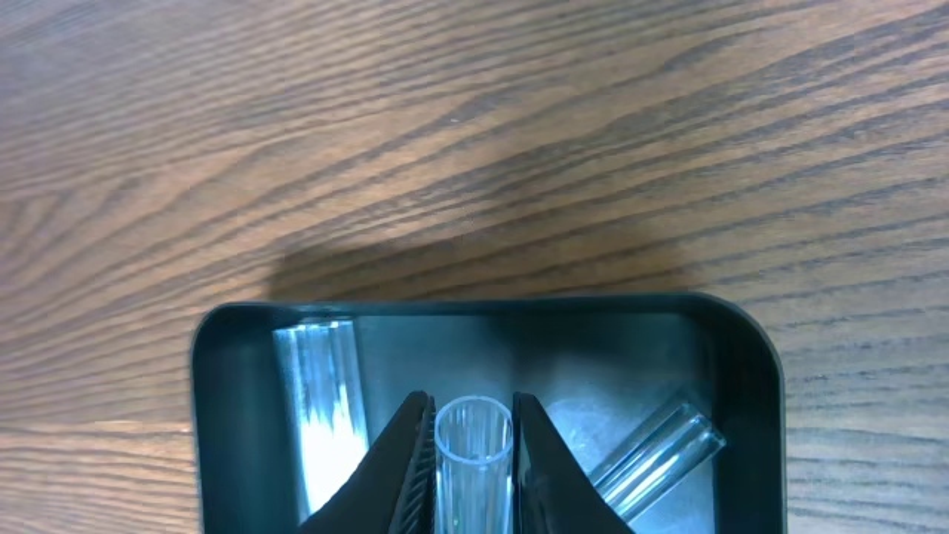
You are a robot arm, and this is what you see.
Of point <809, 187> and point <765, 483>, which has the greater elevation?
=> point <765, 483>
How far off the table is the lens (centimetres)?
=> about 18.0 cm
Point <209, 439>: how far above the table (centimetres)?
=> about 3.8 cm
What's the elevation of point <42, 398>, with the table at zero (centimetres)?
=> about 0.0 cm
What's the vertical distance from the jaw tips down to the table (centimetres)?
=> about 8.6 cm
